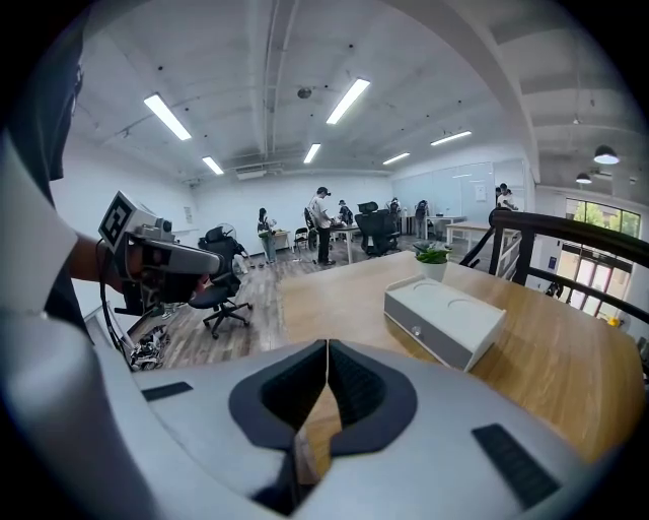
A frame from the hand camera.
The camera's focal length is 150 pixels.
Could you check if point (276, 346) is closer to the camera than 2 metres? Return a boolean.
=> true
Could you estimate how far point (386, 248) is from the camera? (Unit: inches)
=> 93.9
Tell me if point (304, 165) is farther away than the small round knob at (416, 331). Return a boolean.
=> true
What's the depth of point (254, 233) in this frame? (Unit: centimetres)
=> 477.6
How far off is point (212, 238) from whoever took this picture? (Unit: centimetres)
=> 163.9
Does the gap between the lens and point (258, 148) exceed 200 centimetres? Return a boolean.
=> true
